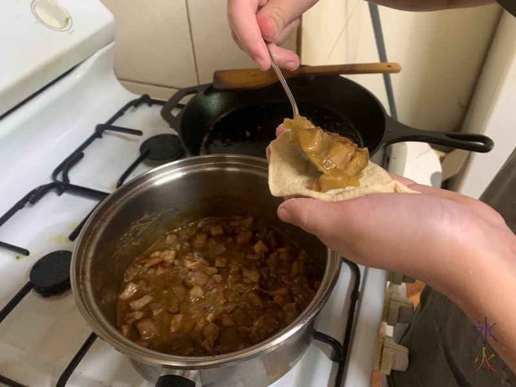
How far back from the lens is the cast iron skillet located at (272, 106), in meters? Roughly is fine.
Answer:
Roughly 0.71 m from the viewpoint.
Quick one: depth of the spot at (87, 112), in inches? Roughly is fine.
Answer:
Approximately 26 in.
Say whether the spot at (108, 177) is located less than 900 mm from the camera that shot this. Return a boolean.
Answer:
True
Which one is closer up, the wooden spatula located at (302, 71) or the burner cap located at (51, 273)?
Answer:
That's the burner cap.
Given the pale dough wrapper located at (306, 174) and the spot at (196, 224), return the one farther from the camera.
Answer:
The spot at (196, 224) is further.
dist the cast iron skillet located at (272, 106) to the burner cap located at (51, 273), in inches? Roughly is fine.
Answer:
Around 14 in.
